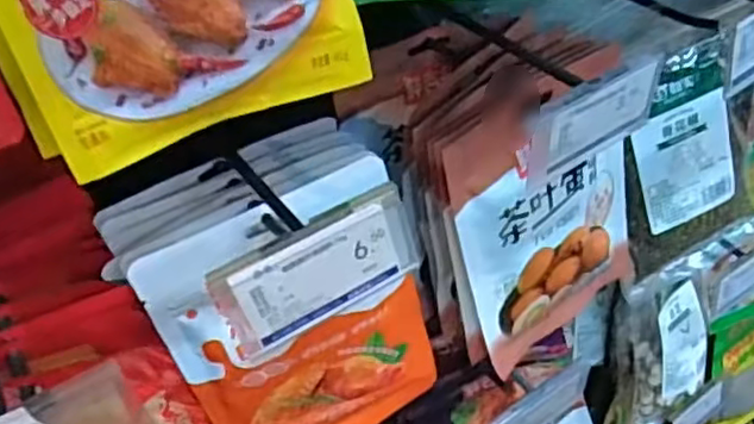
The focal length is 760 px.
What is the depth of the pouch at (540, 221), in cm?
45.9
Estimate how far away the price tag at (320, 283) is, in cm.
30.1
